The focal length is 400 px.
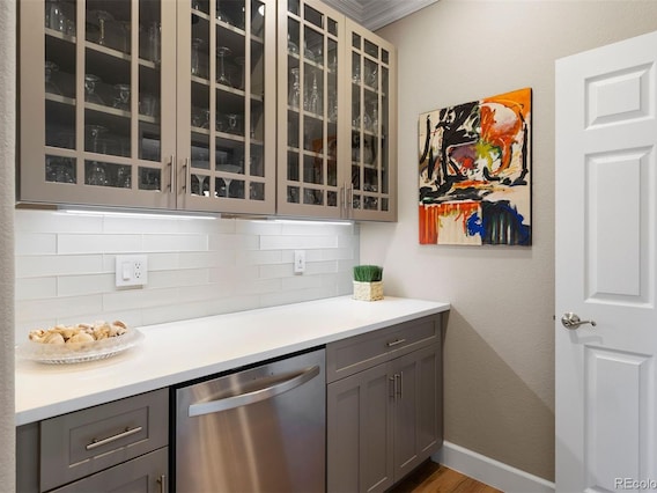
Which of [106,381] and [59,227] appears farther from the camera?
[59,227]

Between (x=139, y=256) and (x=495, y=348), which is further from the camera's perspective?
(x=495, y=348)

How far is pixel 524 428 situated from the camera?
6.61 ft

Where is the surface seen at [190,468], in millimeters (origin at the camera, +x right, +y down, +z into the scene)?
(-402, 643, 1165)

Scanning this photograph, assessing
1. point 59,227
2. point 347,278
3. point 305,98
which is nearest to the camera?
point 59,227

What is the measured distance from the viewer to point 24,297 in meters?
1.38

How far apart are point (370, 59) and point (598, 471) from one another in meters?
2.26

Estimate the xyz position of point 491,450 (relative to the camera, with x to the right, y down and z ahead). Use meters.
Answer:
(0.85, 1.06, 2.13)

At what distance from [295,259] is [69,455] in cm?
147

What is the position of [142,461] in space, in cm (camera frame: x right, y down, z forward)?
(-50, 58, 108)

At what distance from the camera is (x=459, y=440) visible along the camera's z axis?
2246 mm

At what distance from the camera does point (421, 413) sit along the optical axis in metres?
2.12

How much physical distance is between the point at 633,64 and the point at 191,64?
1.72 m

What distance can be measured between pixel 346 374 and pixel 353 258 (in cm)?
109

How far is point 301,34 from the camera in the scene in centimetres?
189

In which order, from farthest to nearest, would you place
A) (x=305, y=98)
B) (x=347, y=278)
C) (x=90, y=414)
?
(x=347, y=278) > (x=305, y=98) > (x=90, y=414)

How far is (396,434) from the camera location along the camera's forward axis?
1933mm

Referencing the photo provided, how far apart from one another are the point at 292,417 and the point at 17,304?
1.03 meters

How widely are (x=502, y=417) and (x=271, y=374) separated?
136 centimetres

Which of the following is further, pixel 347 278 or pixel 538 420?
pixel 347 278

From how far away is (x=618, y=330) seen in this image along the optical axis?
1.66 metres

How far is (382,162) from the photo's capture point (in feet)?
7.81

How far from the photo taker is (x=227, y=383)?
1.26m
